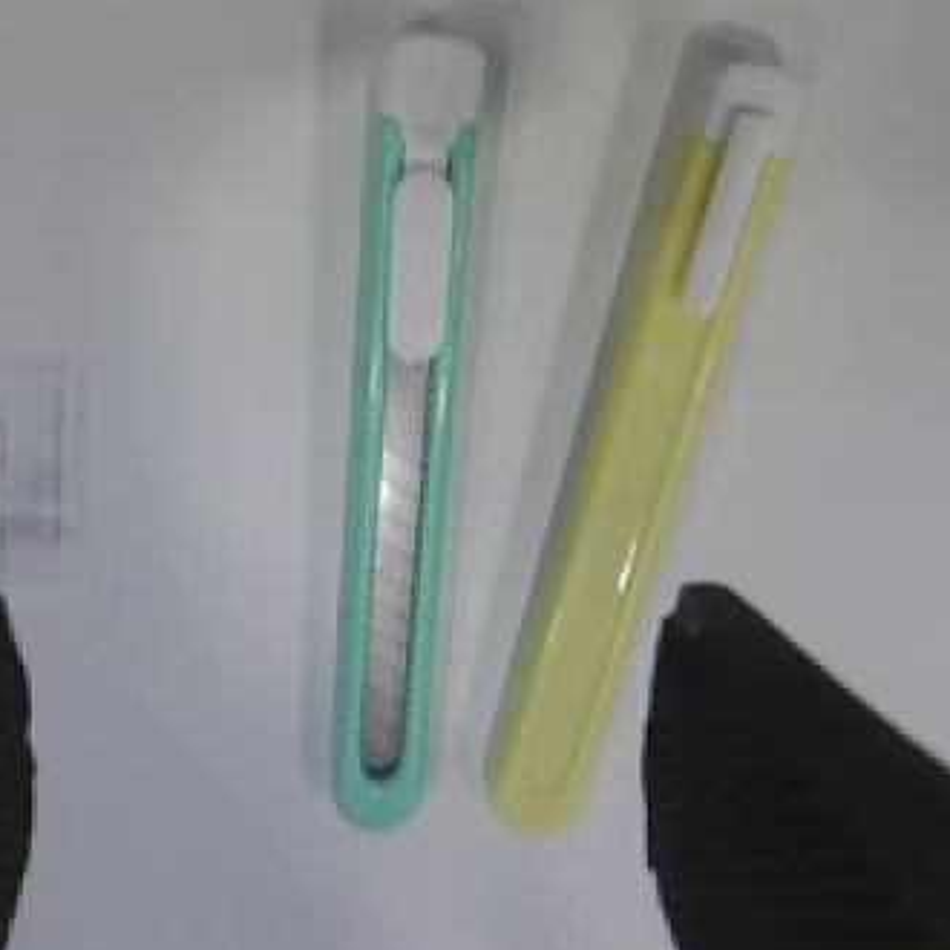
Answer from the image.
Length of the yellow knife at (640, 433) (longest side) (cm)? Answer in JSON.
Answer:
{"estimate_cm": 12.8}
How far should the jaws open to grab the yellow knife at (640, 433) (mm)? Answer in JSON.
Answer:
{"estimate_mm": 16}
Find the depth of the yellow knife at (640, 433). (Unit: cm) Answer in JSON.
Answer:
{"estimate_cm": 22.0}
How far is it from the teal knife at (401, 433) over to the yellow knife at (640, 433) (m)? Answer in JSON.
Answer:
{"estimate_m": 0.037}
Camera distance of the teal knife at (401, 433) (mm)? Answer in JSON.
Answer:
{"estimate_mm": 225}
